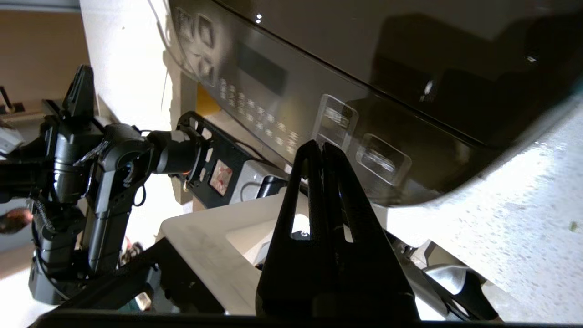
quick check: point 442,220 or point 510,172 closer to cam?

point 510,172

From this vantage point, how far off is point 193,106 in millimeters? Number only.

702

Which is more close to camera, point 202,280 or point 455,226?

point 202,280

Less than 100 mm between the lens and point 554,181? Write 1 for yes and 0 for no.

0

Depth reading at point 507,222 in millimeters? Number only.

284

